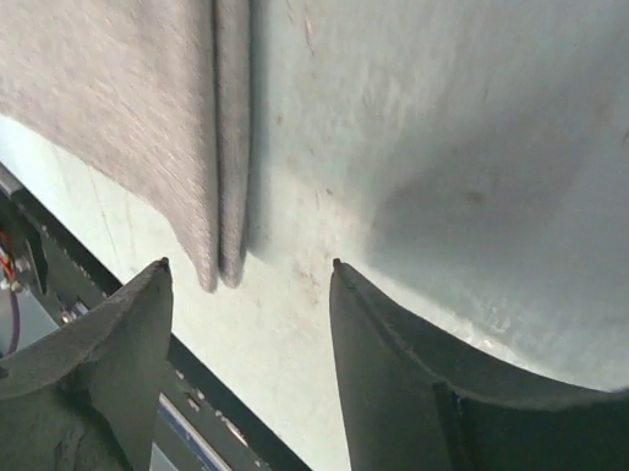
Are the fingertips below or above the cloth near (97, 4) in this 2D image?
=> below
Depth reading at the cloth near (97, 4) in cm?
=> 20.0 cm
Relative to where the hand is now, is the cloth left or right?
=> left
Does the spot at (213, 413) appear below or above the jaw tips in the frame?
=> below
